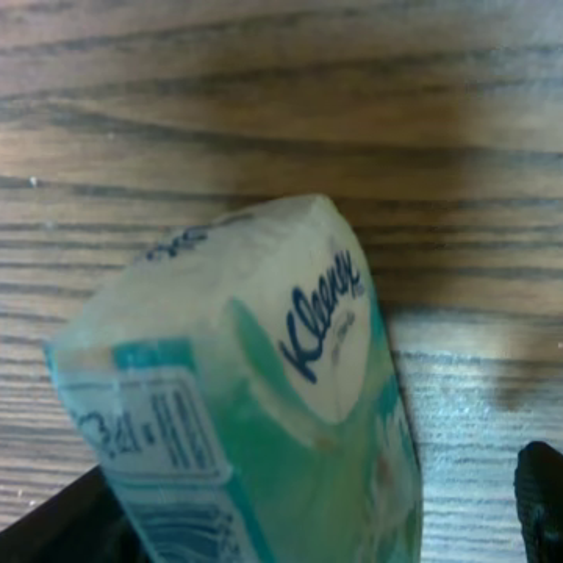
How much do the fingers need to go left or right to get in line with the Kleenex pack (cm)?
=> Left 1.4 cm
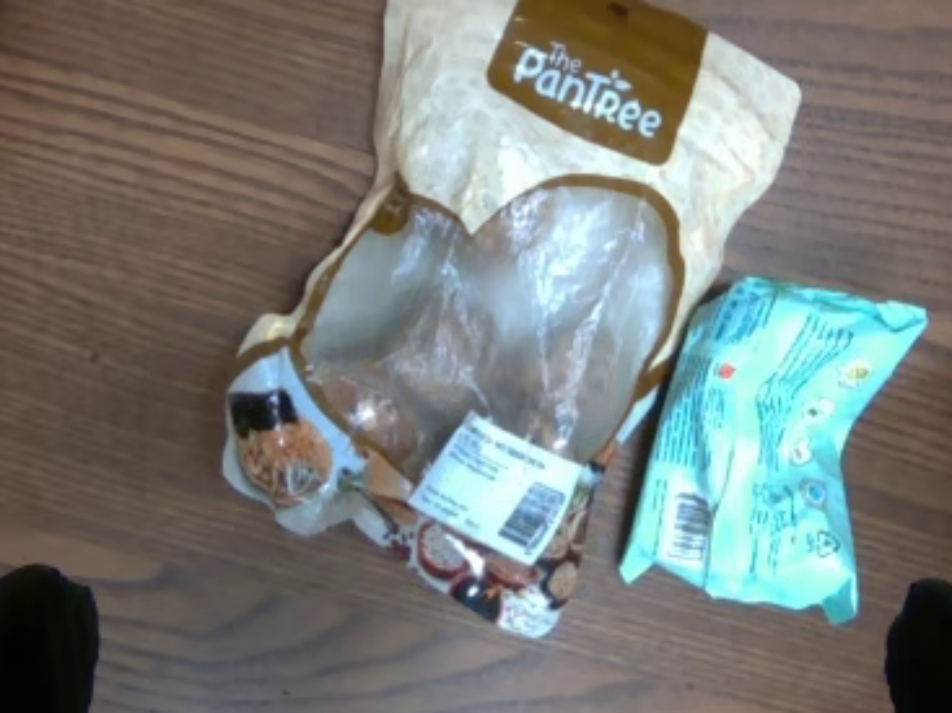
How much do the fingers need to go left or right to get in line with the beige Pantree snack bag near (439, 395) (cm)?
=> Left 1.4 cm
